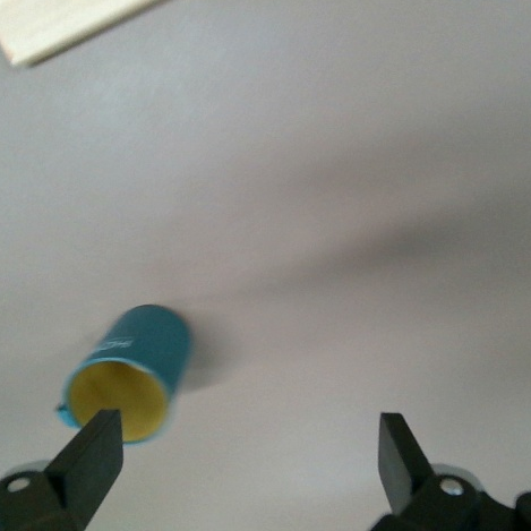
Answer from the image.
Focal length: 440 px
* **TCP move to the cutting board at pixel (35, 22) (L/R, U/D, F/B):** 172 millimeters left, 218 millimeters up, 187 millimeters forward
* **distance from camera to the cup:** 315 millimeters
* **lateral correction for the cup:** 87 millimeters left
